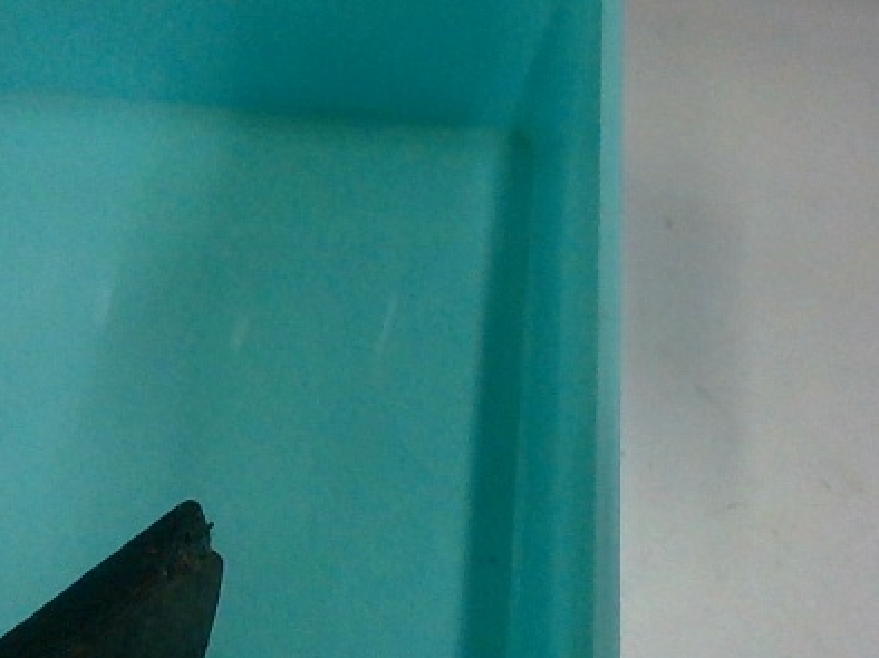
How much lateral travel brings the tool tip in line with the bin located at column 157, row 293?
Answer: left: 110 millimeters
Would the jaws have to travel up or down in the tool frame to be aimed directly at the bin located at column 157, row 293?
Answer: down
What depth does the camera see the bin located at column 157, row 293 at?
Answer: 255 millimeters
